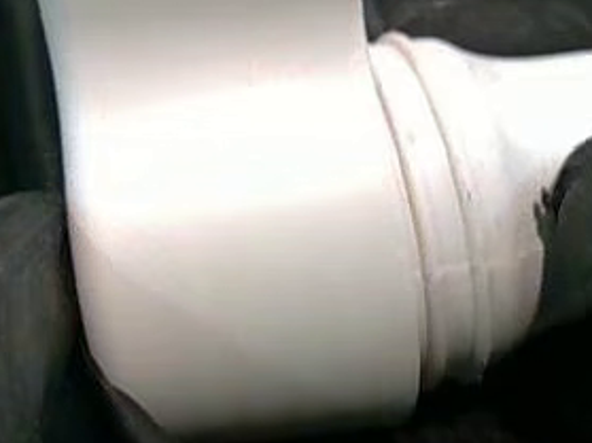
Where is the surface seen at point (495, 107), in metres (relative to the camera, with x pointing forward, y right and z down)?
(0.099, 0.023, -0.013)

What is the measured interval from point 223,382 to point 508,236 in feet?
0.114

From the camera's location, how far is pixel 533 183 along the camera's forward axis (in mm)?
98

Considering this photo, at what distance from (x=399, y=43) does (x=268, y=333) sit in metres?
0.036

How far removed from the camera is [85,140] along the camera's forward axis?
0.297 feet

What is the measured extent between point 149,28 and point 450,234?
0.039 m

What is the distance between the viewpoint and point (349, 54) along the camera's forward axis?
90 mm

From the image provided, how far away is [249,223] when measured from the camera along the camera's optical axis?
8.9cm

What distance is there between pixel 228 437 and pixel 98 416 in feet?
0.047

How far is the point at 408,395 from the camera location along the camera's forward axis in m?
0.096

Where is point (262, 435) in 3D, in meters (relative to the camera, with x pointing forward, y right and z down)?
(0.098, -0.004, 0.023)

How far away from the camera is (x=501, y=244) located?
96 millimetres

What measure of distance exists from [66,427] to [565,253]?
0.188ft

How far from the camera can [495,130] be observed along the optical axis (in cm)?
9.7

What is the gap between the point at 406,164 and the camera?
0.305ft

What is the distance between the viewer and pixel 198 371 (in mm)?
93

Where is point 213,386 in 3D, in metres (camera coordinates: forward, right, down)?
(0.094, -0.009, 0.017)
